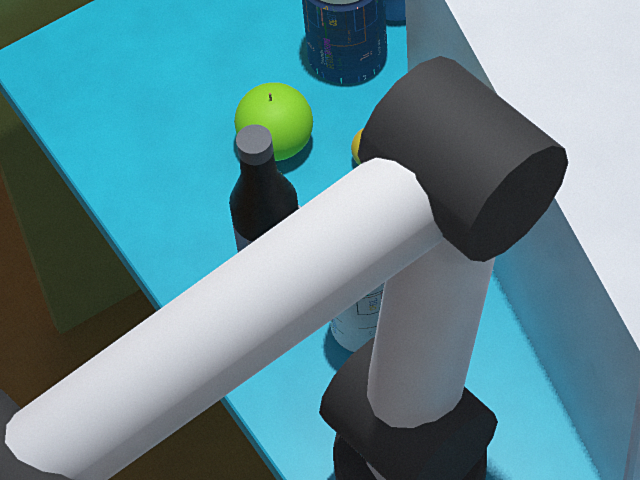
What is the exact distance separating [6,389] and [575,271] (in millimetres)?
1120

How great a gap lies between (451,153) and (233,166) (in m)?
0.587

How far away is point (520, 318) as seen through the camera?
70.30 inches

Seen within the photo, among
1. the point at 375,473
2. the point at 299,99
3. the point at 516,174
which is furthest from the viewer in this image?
the point at 299,99

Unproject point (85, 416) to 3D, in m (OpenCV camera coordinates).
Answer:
(-0.166, 0.125, 1.389)

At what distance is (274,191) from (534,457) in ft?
1.073

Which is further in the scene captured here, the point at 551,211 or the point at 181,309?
the point at 551,211

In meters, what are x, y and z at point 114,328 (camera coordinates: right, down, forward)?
(-0.265, 0.114, 2.524)

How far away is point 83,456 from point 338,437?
0.359 meters

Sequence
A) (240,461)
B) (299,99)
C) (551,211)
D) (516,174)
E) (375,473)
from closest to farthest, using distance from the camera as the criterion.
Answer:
(516,174), (551,211), (375,473), (299,99), (240,461)

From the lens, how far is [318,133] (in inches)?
75.51

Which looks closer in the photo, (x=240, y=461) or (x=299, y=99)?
(x=299, y=99)

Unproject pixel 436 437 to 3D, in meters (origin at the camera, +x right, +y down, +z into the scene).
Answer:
(0.093, 0.158, 1.572)

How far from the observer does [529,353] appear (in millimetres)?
1773

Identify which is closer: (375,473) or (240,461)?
(375,473)

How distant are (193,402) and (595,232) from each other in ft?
1.144

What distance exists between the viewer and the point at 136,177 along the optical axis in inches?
74.92

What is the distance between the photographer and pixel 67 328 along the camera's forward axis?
2.522 meters

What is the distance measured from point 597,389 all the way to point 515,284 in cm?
17.5

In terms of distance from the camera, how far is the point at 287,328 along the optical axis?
1.381 m

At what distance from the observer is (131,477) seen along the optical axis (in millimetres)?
2408

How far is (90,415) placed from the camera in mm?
1389

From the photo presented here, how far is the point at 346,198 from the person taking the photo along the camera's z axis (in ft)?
4.500
